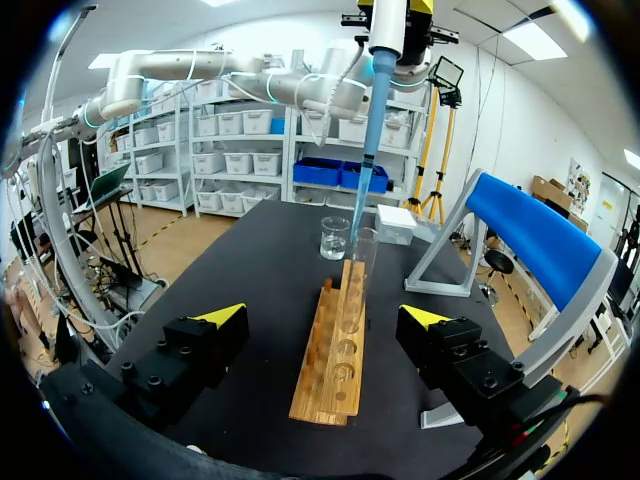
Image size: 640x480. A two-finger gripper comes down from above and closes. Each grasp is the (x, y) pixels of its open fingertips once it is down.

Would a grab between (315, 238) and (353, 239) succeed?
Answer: Yes

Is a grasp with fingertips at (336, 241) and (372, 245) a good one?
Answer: No

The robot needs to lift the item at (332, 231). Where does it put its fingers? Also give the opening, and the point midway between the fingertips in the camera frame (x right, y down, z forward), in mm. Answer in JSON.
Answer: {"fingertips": [[316, 232], [351, 236]], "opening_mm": 82, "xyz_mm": [22, 1, 485]}

